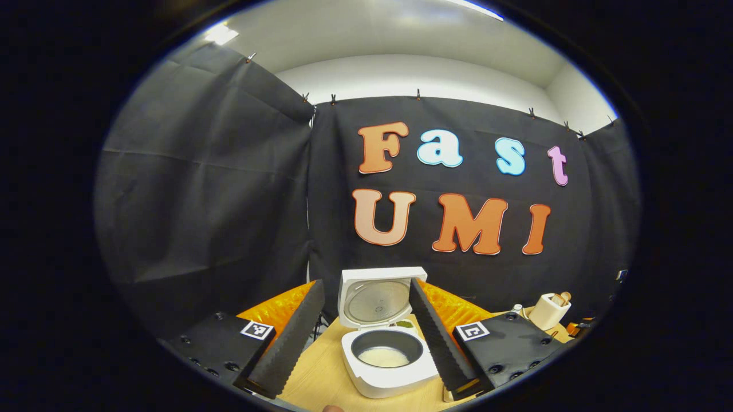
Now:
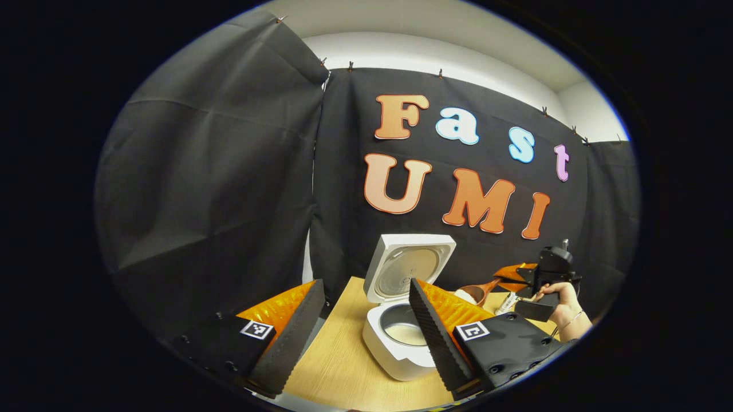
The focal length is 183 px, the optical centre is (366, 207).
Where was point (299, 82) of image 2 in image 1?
[284, 123]
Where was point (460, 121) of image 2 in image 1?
[441, 143]
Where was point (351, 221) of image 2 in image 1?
[346, 253]
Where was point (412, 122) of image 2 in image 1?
[393, 153]
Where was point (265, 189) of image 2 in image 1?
[260, 228]
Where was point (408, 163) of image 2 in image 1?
[392, 196]
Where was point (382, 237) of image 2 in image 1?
[343, 272]
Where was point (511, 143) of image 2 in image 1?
[498, 157]
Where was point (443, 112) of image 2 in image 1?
[423, 136]
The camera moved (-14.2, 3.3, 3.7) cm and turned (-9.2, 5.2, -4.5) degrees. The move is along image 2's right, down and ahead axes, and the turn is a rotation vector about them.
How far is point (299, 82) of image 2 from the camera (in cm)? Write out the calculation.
Same point in image 1: (284, 123)
Lens distortion: too large to triangulate
Estimated depth ≈ 64.8 cm
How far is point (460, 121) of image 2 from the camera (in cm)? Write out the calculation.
Same point in image 1: (441, 143)
Lens distortion: too large to triangulate
Estimated depth ≈ 77.1 cm
